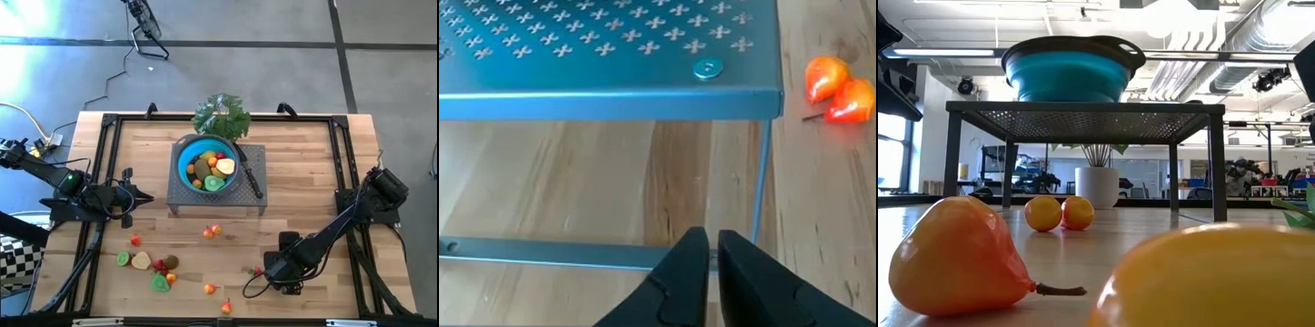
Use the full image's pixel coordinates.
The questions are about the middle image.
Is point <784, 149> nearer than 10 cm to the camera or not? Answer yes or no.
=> No.
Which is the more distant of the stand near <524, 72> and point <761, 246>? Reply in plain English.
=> In this photo, of the stand near <524, 72> and point <761, 246>, the more distant one is point <761, 246>.
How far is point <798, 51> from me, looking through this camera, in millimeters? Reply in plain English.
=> The depth of point <798, 51> is 345 mm.
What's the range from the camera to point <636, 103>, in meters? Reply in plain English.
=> Relative to the camera, point <636, 103> sits at a depth of 0.128 m.
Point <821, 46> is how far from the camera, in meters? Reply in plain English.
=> The camera sees point <821, 46> at a depth of 0.344 m.
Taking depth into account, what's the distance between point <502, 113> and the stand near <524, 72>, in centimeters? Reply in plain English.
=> As the crow flies, point <502, 113> to the stand near <524, 72> is 1.6 cm.
